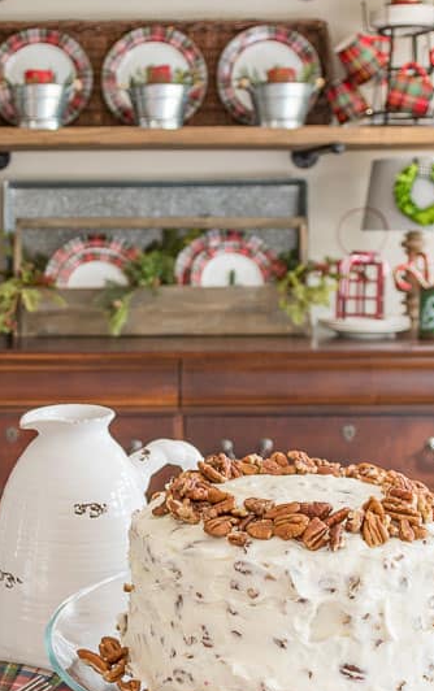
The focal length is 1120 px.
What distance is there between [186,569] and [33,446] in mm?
241

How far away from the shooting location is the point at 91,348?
2.49 m

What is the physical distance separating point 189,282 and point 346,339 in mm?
462

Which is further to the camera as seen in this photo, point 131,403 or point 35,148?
point 35,148

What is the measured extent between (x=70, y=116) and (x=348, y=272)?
0.84 meters

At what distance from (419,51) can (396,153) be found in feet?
0.92

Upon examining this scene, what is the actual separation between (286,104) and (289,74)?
0.26ft

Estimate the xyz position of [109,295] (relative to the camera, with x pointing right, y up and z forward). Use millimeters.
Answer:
(-263, 123, 2749)

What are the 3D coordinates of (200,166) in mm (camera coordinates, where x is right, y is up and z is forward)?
(-44, 481, 3008)

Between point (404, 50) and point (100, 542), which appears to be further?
point (404, 50)

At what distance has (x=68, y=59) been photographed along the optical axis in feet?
9.67

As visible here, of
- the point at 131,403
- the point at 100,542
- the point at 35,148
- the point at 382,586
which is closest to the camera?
the point at 382,586

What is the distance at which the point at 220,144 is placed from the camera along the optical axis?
2766 mm

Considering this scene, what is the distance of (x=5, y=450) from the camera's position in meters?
2.44

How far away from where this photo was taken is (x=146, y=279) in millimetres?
2763

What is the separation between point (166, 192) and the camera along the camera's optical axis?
2990mm

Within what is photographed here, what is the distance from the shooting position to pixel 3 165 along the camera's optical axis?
2.95 m

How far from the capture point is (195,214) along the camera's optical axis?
3.00 meters

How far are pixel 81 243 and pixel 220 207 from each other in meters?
0.39

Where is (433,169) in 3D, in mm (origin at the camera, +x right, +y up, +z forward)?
(541, 441, 2817)

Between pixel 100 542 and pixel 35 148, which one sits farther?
pixel 35 148

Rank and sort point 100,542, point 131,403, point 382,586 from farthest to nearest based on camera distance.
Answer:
1. point 131,403
2. point 100,542
3. point 382,586

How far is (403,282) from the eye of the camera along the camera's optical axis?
295cm
